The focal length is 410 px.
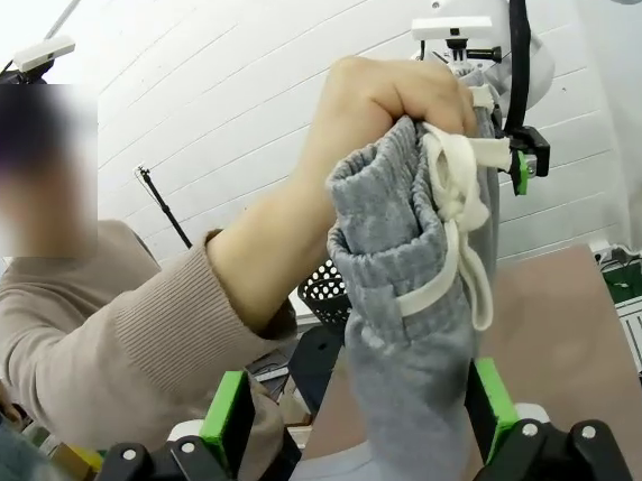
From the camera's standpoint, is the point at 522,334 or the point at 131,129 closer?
the point at 522,334

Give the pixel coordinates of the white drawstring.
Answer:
[456, 220]

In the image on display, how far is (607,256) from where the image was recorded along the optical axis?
153.4cm

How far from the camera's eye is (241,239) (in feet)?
0.744

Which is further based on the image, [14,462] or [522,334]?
[14,462]

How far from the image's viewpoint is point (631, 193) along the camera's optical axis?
1.426 metres

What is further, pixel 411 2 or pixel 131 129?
pixel 131 129

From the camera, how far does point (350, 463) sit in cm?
61.0

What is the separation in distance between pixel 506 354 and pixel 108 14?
2271 mm

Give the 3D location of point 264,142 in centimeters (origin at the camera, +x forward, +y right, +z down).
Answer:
(188.4, -27.0, -46.6)

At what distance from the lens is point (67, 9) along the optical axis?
1729mm

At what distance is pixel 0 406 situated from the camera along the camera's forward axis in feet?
4.177

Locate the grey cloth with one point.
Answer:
[416,350]

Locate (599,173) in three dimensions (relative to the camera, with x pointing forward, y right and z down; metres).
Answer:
(1.451, 1.211, -0.292)

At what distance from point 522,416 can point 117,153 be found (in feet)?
8.175

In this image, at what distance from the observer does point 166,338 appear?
0.239 m

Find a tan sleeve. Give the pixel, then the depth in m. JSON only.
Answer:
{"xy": [148, 339], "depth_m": 0.242}

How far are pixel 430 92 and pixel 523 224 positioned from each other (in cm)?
173.5

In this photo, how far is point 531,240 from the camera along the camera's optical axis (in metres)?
1.714

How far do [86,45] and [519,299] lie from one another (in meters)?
2.360
